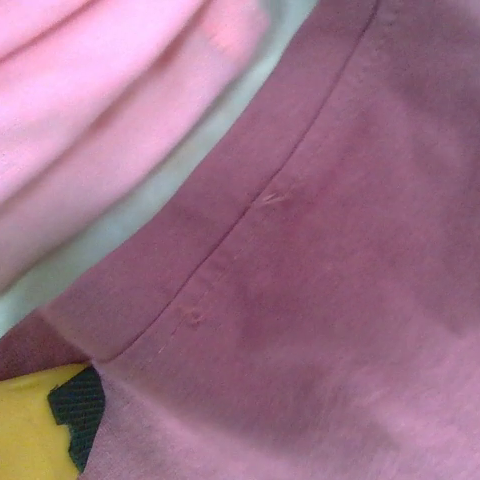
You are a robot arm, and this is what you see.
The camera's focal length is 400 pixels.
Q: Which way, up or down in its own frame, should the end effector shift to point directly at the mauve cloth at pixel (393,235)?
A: up
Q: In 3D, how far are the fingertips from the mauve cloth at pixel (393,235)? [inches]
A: 1.8
